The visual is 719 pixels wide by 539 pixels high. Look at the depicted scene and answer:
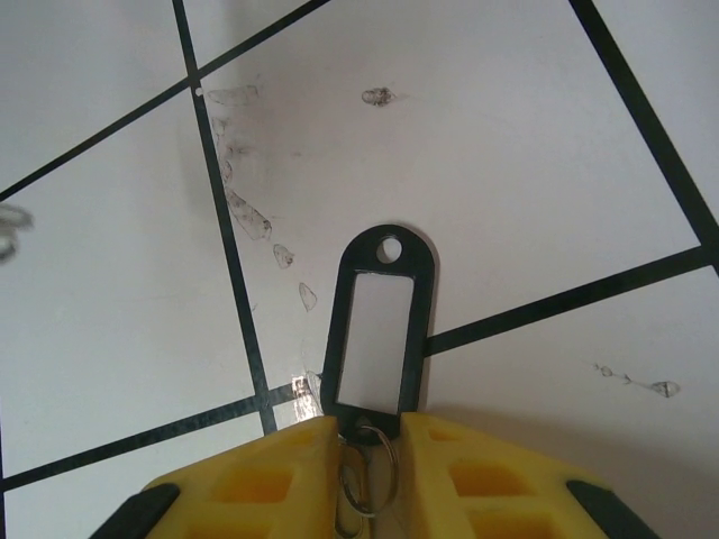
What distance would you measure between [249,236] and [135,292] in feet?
0.14

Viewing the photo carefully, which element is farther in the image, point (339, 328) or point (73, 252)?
point (73, 252)

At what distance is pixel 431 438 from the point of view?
0.255ft

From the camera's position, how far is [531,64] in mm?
98

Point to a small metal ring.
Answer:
(381, 477)

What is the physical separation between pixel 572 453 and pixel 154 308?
0.364 feet

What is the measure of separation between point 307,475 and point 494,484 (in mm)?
31

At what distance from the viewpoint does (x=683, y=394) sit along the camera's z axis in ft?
0.26

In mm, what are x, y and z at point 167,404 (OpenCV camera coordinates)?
(-52, 35, 119)

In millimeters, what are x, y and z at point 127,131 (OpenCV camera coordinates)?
(-75, -46, 143)

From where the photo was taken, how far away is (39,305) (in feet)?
0.48

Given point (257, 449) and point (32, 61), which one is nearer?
point (257, 449)

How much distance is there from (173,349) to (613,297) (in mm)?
108

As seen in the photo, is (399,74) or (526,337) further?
(399,74)

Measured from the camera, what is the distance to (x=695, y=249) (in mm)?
81

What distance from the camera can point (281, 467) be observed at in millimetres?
70

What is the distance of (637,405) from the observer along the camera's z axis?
8.1cm

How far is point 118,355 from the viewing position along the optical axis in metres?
0.13
